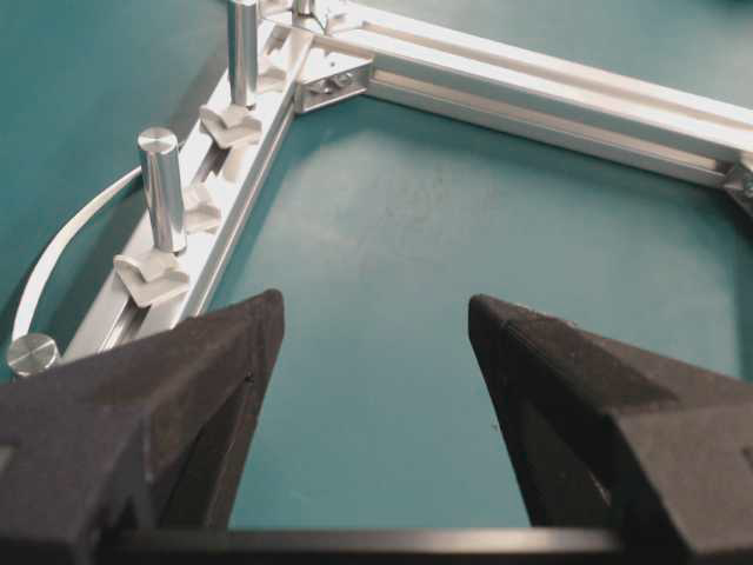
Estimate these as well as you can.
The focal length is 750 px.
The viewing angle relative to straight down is 36 degrees.
